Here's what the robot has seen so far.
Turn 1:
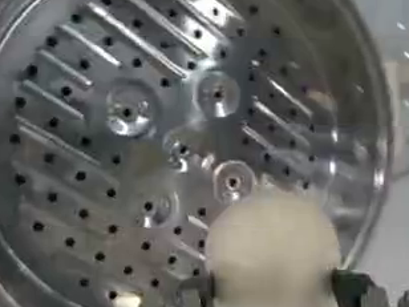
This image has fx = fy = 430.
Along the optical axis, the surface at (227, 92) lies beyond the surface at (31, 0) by 6 centimeters.
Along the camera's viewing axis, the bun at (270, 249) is 18 centimeters out.
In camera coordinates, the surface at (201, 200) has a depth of 35 centimeters.
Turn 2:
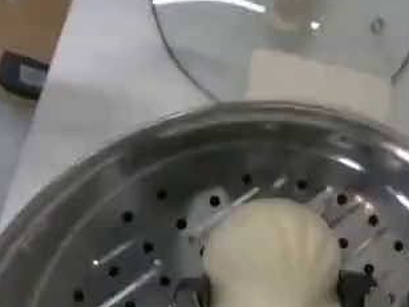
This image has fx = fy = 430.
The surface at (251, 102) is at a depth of 21 centimeters.
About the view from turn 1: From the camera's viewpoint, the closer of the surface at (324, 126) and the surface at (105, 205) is the surface at (105, 205).
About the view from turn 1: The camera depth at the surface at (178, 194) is 34 centimeters.
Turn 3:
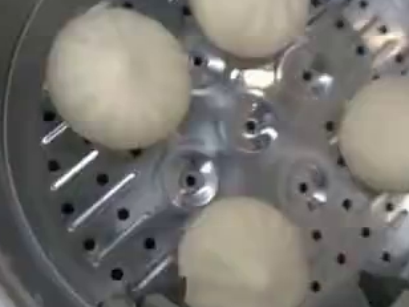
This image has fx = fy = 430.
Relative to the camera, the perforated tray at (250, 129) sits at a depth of 27 centimeters.
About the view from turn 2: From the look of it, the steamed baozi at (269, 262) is 18 centimeters from the camera.
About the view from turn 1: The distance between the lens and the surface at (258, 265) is 18 centimeters.
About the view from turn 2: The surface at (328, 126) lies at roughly 21 centimeters from the camera.
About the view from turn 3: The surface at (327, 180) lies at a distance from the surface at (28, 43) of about 19 centimeters.
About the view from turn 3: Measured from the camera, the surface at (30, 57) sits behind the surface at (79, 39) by 3 centimeters.
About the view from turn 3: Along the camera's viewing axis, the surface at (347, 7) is 29 centimeters out.
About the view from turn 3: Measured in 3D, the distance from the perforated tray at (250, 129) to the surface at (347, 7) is 11 centimeters.
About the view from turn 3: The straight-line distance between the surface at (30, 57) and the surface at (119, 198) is 9 centimeters.
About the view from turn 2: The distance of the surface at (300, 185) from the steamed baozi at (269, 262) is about 10 centimeters.
